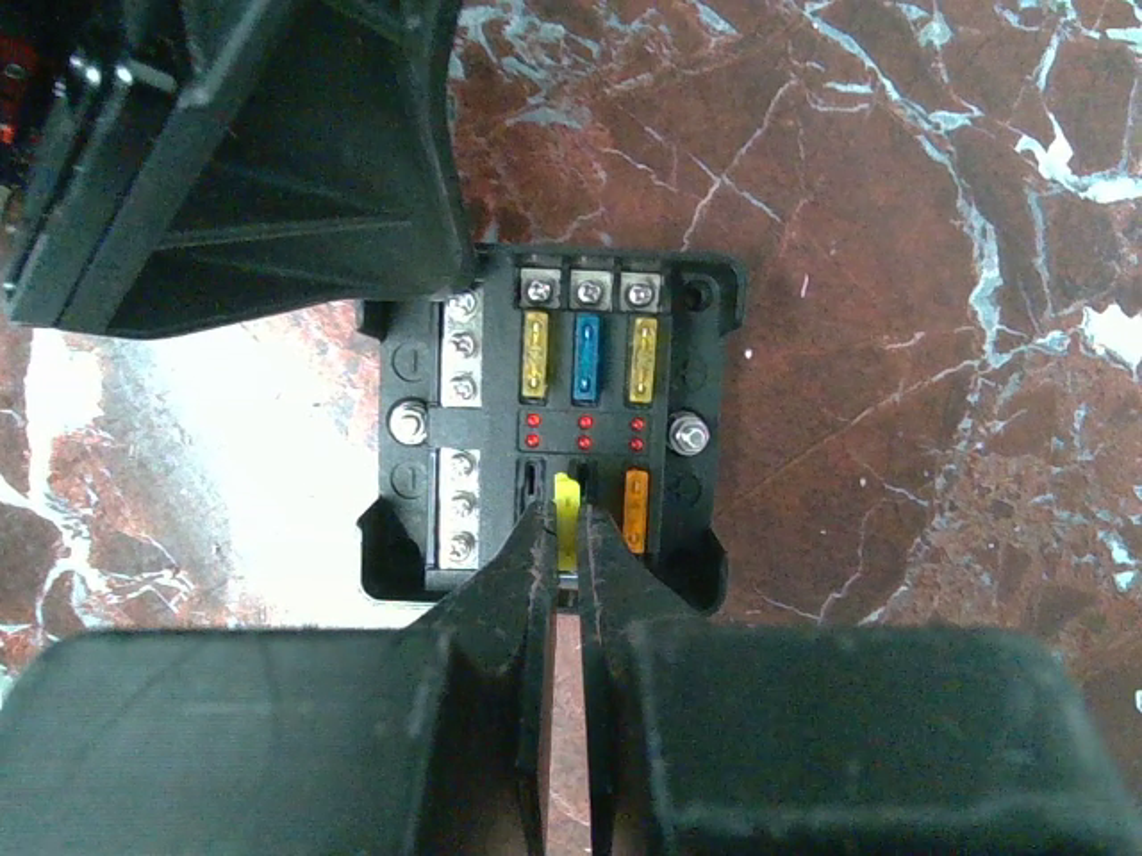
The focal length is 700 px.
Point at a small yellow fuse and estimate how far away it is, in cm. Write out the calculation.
Location: (532, 364)
Edge pixels: (533, 400), (536, 311)
Apparent span = √((536 − 533)² + (400 − 311)²) = 89 px
Real span ≈ 2.0 cm
Depth = focal length × real span / apparent span = 700 × 2.0 / 89 = 15.7 cm
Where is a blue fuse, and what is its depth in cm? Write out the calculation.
Location: (589, 329)
Edge pixels: (584, 404), (588, 315)
Apparent span = √((588 − 584)² + (404 − 315)²) = 89 px
Real span ≈ 2.1 cm
Depth = focal length × real span / apparent span = 700 × 2.1 / 89 = 16.5 cm
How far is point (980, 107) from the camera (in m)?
0.18
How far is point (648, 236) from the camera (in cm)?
18.7
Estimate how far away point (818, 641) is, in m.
0.03
